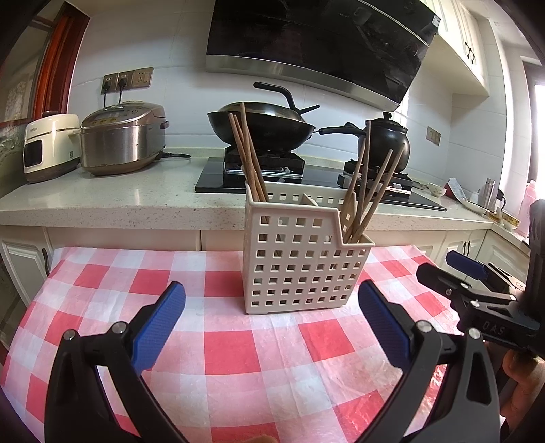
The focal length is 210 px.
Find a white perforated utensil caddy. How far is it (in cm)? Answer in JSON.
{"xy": [298, 263], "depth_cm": 22.0}
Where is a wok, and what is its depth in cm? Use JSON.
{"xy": [279, 130], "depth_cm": 46.1}
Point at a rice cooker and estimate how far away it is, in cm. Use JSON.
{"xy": [122, 137], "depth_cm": 39.9}
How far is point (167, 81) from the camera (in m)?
0.646
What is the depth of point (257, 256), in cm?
21.0
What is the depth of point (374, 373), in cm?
16.9
